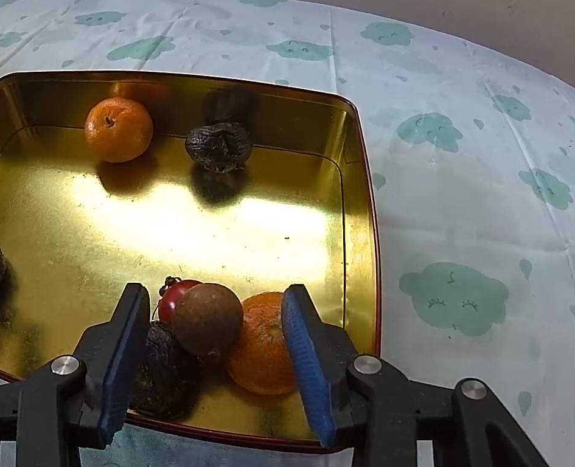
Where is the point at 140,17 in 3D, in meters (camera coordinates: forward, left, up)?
(0.348, 0.157, 0.243)

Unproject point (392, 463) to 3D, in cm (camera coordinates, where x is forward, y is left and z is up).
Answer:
(5.5, -2.0, -4.0)

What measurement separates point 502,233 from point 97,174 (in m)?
0.266

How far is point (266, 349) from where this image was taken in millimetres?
131

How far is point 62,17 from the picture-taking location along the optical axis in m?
0.344

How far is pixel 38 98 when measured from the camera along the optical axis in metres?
0.200

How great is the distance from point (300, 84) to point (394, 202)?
5.28 inches

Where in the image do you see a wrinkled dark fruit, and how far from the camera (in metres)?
(170, 379), 0.121 metres

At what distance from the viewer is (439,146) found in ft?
0.880

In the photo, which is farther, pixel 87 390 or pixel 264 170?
pixel 264 170

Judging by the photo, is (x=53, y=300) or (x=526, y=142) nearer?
(x=53, y=300)

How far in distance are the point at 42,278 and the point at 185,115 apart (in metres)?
0.128

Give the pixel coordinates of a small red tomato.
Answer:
[177, 297]

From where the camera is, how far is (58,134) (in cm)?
22.1

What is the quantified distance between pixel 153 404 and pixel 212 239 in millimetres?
94

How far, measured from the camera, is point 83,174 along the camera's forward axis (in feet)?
0.670

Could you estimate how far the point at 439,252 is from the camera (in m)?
0.208

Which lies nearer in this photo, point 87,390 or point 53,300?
point 87,390

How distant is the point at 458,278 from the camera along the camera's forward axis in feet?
0.653
